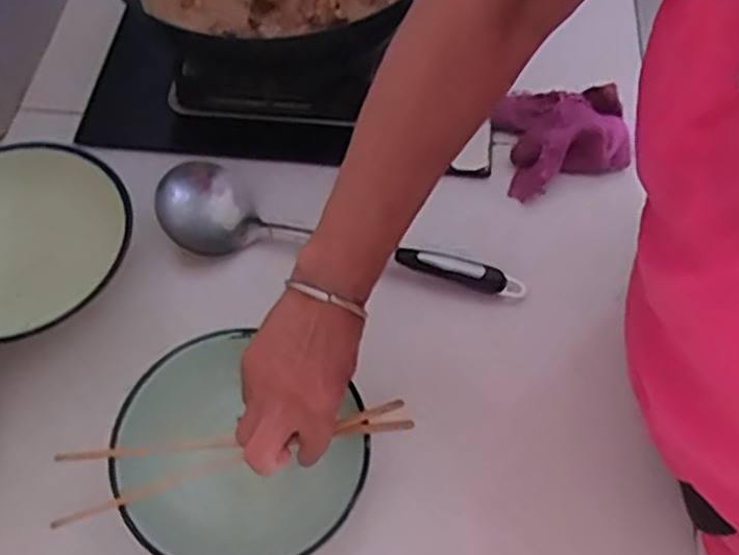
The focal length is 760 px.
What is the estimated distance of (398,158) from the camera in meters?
0.448

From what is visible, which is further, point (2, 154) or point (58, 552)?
point (2, 154)

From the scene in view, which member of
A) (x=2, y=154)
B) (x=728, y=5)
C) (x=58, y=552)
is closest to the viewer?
(x=728, y=5)

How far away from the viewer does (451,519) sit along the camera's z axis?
73.5 cm

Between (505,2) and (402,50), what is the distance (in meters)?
0.062

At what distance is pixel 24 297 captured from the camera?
66.4 centimetres

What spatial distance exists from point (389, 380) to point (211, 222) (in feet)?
0.766

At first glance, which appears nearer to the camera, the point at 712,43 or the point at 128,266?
the point at 712,43

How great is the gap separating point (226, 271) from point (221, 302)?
0.028 meters

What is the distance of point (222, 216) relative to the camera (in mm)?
691

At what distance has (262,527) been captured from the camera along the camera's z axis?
1.734 feet

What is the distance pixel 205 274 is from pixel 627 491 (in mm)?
454

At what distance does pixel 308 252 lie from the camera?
0.486 metres

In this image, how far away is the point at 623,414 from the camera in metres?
0.766

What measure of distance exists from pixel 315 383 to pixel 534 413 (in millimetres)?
363

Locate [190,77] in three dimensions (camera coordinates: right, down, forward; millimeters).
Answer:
(-184, -205, 782)

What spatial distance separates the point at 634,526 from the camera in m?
0.728

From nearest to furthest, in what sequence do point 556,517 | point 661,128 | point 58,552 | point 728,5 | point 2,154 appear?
point 728,5, point 661,128, point 58,552, point 2,154, point 556,517

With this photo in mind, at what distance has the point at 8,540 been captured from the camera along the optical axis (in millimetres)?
564

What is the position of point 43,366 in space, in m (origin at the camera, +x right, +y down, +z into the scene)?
(-0.250, 0.068, 0.581)

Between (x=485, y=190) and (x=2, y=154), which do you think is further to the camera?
(x=485, y=190)

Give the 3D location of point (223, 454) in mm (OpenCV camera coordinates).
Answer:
(-102, 124, 533)

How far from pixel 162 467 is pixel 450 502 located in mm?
320
